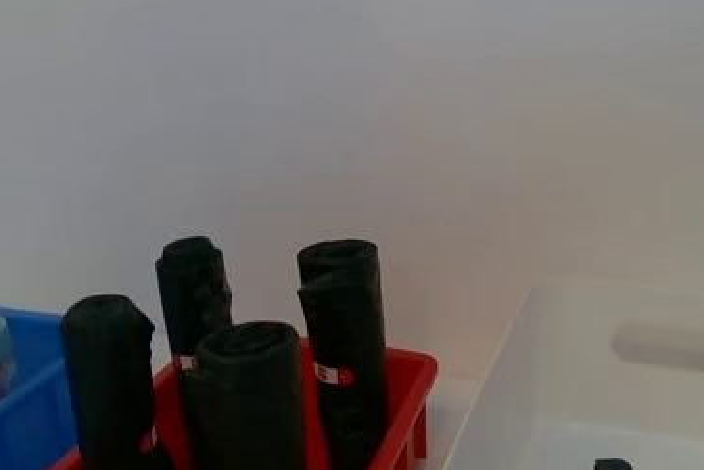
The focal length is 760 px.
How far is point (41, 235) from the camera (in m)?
0.694
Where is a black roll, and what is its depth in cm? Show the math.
Pixel: (340, 275)
Endpoints: (315, 366), (384, 361)
Size in the image = sqrt((384 - 315)**2 + (366 - 361)**2) = 69 px
Real size ~ 4.1 cm
Depth = focal length * real size / size in the image = 760 * 4.1 / 69 = 45.2 cm
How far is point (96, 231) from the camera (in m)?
0.674
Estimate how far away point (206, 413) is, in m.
0.337
